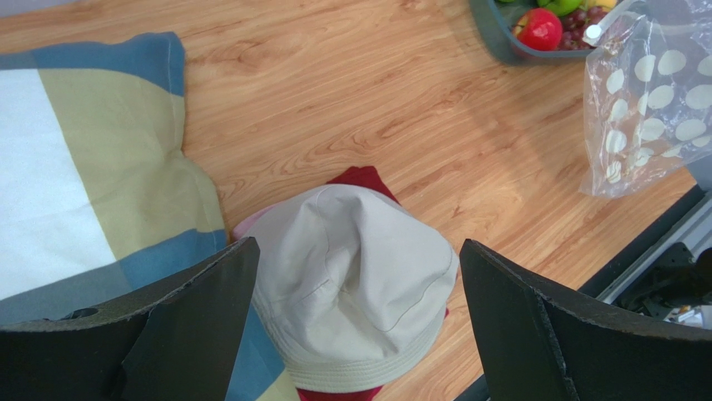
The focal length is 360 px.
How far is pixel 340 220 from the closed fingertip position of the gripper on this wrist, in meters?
0.201

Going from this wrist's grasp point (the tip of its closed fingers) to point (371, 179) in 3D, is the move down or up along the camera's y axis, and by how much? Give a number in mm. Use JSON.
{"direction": "up", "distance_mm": 53}

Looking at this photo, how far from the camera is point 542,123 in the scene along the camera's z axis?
2.095 ft

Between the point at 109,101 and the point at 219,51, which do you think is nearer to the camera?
the point at 109,101

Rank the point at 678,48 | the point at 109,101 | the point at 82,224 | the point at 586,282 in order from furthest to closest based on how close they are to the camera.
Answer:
the point at 586,282 → the point at 678,48 → the point at 109,101 → the point at 82,224

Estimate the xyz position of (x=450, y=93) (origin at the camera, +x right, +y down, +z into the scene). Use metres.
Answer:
(0.149, -0.185, 0.602)

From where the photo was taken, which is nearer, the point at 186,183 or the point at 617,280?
the point at 186,183

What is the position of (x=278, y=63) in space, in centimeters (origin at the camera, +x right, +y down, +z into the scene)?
(-12.2, -20.8, 53.2)

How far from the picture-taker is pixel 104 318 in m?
0.071

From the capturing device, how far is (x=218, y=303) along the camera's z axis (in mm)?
108

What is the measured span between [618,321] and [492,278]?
42 millimetres

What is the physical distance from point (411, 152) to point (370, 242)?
262mm

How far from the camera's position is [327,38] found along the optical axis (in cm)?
56.7

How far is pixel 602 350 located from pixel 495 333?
1.97 inches

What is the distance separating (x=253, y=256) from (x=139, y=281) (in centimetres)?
20.3

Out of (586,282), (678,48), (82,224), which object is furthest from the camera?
(586,282)

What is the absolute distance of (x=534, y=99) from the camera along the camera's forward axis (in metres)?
0.650

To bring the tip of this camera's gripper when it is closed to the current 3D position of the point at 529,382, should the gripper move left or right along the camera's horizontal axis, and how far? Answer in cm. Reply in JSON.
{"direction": "right", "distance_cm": 4.3}

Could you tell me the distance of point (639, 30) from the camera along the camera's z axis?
1.405 ft

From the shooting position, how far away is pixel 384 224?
32.9 cm

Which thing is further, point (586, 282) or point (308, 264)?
point (586, 282)

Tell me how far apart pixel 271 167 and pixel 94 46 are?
0.743 feet

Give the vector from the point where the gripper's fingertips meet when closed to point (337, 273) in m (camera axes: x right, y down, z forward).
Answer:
(-0.021, 0.045, 0.185)

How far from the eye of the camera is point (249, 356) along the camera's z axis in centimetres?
32.3

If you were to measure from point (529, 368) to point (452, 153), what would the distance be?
1.661ft

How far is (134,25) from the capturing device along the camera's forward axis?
488 millimetres

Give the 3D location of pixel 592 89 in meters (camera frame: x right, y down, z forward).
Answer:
(0.302, -0.150, 0.468)
